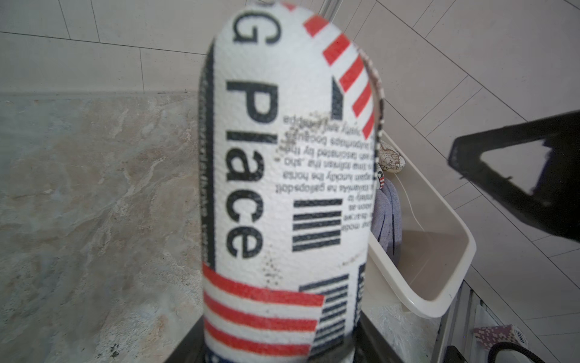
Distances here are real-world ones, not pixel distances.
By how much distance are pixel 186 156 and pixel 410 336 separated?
1.675ft

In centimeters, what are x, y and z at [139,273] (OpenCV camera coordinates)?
(-17.8, 9.6, 25.3)

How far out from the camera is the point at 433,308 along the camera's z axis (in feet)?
0.631

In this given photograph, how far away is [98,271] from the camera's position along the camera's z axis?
0.238 m

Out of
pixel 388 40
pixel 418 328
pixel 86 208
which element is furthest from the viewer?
pixel 388 40

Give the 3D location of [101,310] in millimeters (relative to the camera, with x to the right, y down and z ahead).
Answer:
(-198, 123, 221)

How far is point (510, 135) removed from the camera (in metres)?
0.115

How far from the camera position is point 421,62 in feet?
1.532

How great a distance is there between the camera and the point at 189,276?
0.898 ft

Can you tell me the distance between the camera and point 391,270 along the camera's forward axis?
0.199 meters

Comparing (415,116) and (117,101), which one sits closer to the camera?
(117,101)

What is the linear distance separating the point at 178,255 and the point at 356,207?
11.31 inches

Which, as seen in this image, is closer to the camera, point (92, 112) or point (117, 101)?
point (92, 112)

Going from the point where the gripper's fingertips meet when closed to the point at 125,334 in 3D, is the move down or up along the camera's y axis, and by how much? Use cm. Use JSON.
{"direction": "down", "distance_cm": 9.6}

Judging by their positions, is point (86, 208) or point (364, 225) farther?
point (86, 208)

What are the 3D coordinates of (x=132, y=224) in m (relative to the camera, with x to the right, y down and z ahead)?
(-0.205, 0.044, 0.278)

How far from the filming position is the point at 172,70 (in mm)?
442

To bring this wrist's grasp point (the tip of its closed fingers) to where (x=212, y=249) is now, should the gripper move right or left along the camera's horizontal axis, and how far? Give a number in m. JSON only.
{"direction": "left", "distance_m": 0.018}

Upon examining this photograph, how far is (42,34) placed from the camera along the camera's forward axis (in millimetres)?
300

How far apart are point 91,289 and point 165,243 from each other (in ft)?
0.274

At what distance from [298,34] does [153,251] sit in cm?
30.4

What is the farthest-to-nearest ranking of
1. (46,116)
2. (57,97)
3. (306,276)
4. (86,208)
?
(57,97) → (46,116) → (86,208) → (306,276)

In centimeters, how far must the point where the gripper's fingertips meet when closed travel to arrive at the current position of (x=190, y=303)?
21.7

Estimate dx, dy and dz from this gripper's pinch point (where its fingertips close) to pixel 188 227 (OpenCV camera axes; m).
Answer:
(-0.142, 0.002, 0.213)

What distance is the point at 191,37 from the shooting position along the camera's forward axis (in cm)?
41.9

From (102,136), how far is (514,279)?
87.2cm

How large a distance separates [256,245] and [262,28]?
1.97 inches
